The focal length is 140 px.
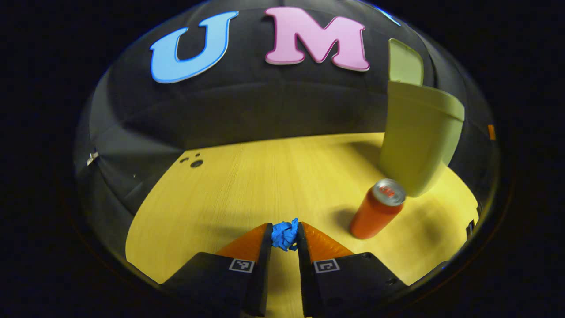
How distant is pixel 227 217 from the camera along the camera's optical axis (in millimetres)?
264

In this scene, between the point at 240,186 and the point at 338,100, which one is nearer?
the point at 240,186

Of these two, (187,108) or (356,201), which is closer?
(356,201)

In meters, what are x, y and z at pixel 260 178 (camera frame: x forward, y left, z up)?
(0.373, 0.060, -0.045)

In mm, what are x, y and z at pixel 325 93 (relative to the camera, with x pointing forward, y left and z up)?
(405, -141, 263)

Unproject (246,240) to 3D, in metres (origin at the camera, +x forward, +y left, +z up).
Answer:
(0.096, 0.029, -0.071)

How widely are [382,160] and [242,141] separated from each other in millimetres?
498

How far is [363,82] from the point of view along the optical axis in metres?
0.356

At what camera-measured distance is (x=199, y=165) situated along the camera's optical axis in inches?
17.22

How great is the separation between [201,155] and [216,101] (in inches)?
10.00

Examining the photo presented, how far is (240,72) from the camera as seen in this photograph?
325mm

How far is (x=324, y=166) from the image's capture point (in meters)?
0.405

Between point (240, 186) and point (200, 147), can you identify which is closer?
point (240, 186)

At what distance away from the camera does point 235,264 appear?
0.184ft

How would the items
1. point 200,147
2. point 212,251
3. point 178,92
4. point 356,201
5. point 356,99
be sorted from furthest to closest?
1. point 200,147
2. point 356,99
3. point 178,92
4. point 356,201
5. point 212,251

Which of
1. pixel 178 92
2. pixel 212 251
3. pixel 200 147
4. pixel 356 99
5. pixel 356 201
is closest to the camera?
pixel 212 251

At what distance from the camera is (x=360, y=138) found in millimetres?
563

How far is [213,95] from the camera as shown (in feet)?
1.182

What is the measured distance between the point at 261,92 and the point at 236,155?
0.856 ft

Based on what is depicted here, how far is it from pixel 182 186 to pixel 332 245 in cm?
42.8

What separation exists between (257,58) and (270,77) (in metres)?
0.084

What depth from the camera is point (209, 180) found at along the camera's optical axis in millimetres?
367

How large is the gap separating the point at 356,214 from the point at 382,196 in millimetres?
74
